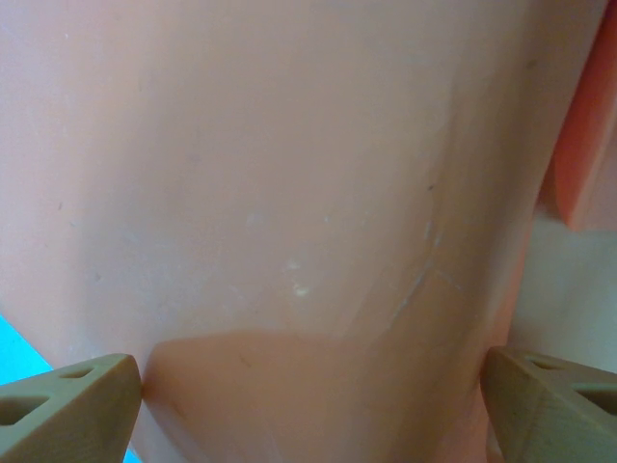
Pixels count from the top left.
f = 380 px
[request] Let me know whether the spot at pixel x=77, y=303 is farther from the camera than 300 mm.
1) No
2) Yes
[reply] 1
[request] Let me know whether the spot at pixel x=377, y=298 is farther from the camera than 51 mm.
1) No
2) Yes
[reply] 2
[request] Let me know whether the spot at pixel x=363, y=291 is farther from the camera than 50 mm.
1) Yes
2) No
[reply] 1
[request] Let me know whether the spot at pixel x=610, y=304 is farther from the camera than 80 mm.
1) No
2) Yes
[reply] 2
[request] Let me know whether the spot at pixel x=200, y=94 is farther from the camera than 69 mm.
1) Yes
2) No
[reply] 1
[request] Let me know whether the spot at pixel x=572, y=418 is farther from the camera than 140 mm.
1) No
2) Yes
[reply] 1
